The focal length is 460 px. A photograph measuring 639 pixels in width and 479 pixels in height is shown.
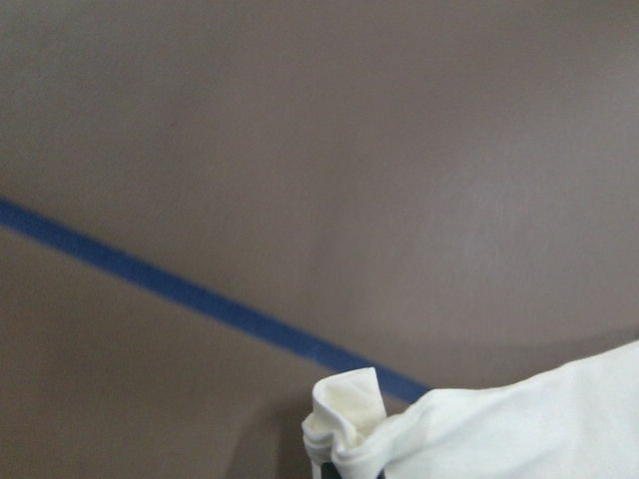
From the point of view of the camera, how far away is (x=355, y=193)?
0.722 feet

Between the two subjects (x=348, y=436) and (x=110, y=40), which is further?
(x=110, y=40)

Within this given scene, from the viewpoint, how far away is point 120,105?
0.212 metres

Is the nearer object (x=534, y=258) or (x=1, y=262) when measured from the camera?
(x=1, y=262)

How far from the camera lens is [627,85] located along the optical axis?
0.268 metres

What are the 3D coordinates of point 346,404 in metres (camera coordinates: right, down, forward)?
(0.010, 0.059, 0.169)

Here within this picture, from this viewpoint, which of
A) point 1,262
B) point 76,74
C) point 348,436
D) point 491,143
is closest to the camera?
point 348,436

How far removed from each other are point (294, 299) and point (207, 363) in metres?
0.044

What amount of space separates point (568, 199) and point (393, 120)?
0.099m

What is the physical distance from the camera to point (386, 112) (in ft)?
0.771

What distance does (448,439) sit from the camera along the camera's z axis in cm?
18.2

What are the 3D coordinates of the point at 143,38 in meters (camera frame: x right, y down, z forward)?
(-0.085, -0.098, 0.223)

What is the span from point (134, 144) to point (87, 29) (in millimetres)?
64

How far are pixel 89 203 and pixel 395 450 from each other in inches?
6.28

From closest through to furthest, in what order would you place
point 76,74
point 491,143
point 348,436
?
point 348,436, point 76,74, point 491,143

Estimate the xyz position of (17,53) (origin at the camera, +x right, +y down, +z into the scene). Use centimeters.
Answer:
(-13.8, -8.6, 21.0)

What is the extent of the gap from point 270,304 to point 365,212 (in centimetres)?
6.2

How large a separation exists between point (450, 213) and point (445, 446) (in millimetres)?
105

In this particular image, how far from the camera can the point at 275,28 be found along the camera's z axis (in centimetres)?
23.7

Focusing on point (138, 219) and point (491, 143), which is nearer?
point (138, 219)

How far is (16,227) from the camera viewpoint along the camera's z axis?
0.190 meters

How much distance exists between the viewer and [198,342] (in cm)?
19.0

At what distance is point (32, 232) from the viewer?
0.191m
